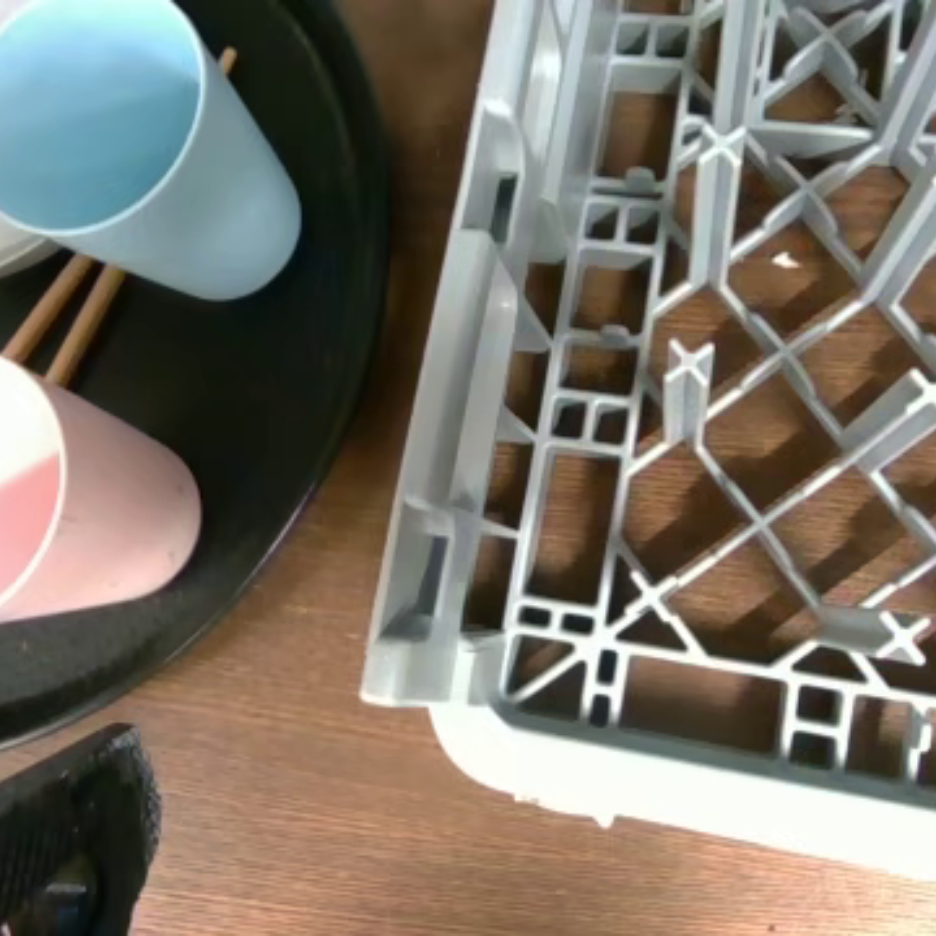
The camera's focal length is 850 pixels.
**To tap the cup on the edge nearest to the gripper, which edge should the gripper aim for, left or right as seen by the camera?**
Right.

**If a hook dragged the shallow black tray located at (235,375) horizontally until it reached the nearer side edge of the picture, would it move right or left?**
Left.

